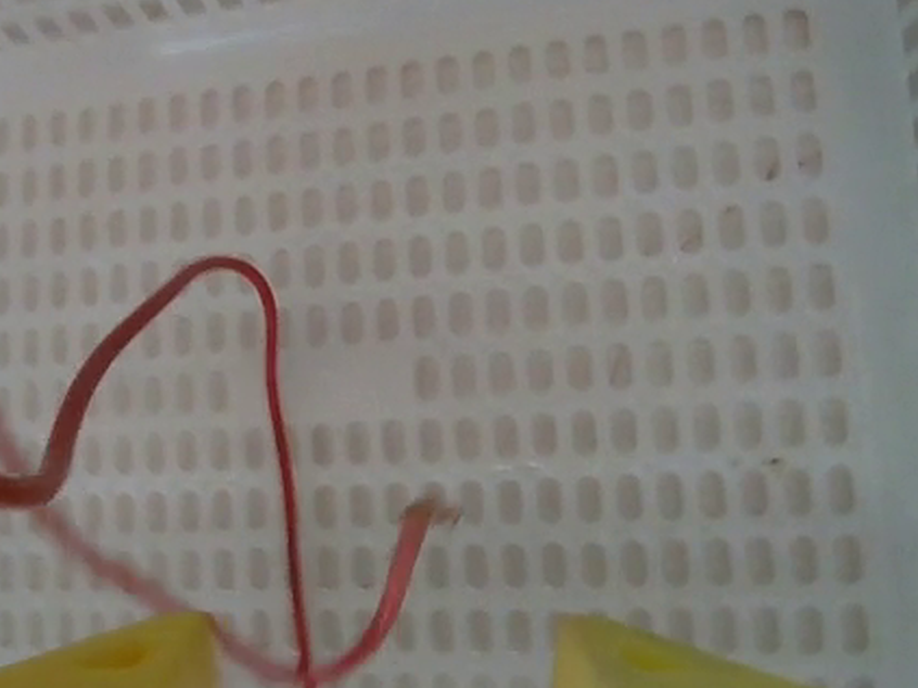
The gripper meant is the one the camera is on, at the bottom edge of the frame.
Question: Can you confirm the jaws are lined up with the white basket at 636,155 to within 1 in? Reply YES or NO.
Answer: NO

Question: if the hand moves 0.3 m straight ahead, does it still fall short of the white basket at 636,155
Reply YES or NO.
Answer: NO

